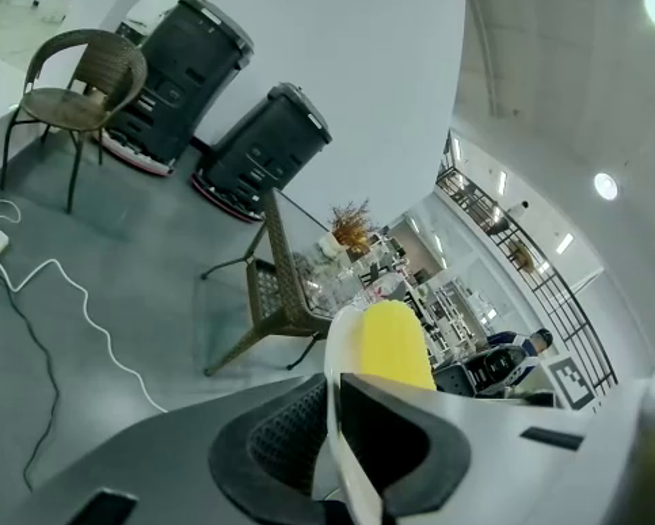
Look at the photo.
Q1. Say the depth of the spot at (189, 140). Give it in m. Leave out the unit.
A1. 1.225

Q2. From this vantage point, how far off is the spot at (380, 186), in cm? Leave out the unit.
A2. 307.1

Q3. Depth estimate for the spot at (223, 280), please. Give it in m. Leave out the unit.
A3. 1.182

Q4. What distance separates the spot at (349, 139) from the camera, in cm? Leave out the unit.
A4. 225.5

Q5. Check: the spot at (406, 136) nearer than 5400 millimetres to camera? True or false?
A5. true

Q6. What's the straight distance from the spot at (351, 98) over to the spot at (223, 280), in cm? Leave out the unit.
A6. 217.4

